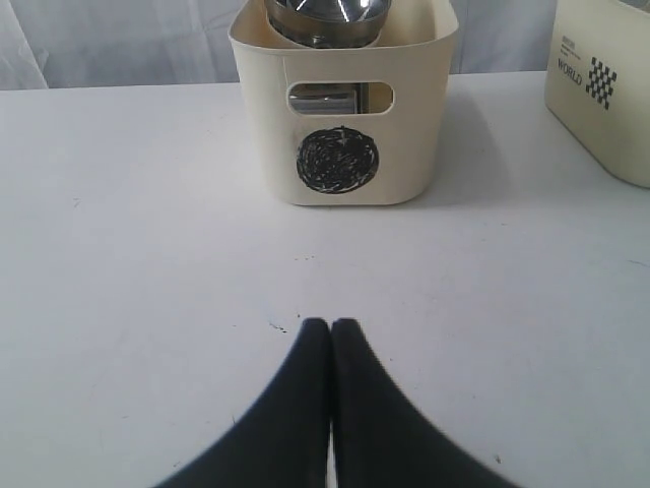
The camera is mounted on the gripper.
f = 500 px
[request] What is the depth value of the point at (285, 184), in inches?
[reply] It's roughly 17.0 inches from the lens.
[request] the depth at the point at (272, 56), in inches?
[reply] Roughly 13.9 inches.
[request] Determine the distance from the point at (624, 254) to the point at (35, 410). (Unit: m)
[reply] Roughly 0.407 meters in a straight line.
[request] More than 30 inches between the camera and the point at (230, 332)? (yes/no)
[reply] no
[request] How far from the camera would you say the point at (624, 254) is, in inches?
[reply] I'd say 14.9 inches.
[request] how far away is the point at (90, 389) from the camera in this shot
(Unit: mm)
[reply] Estimated at 295 millimeters.
